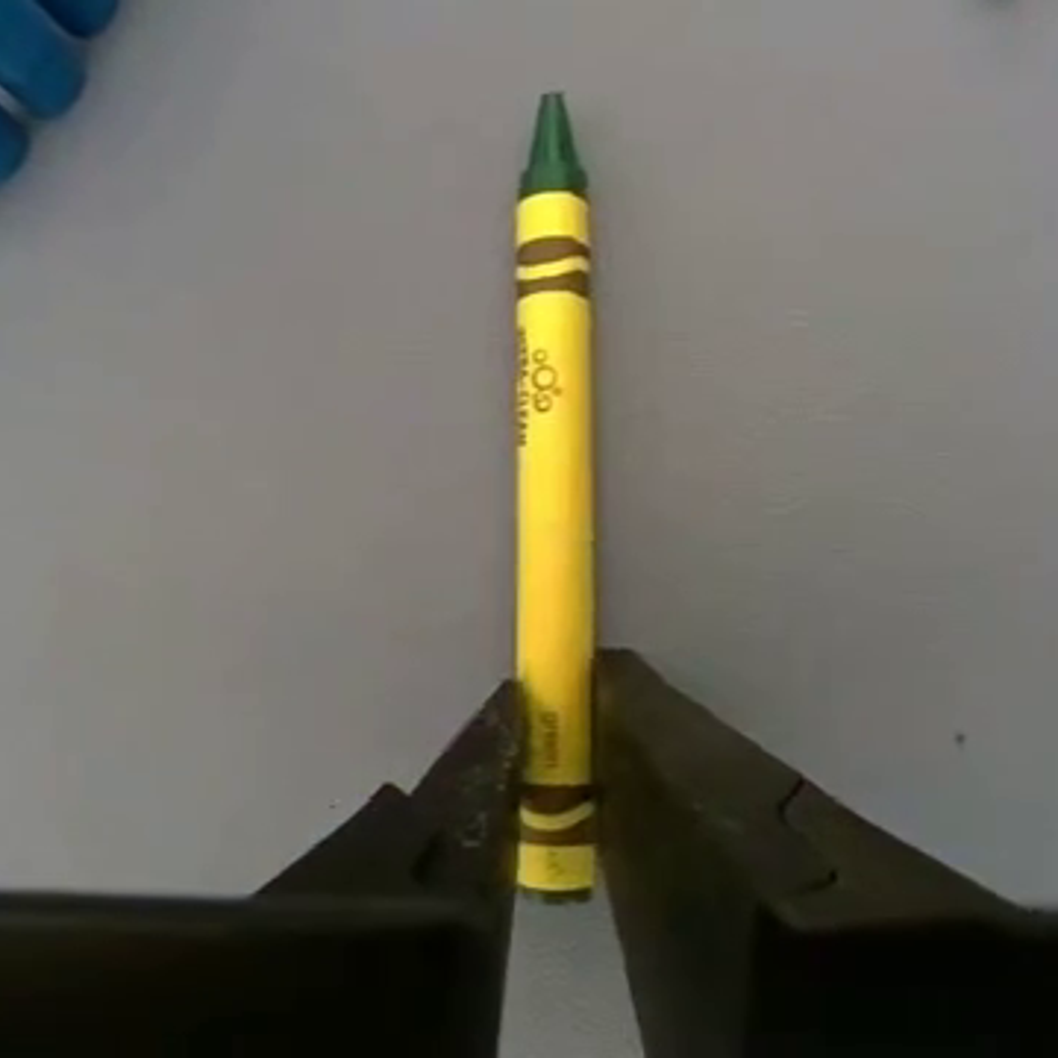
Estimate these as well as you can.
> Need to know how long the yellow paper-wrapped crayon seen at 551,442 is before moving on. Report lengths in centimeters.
Around 9.3 centimetres
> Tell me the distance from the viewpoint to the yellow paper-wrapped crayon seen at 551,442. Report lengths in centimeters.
Around 10.8 centimetres
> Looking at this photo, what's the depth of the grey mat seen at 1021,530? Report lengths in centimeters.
Around 10.3 centimetres
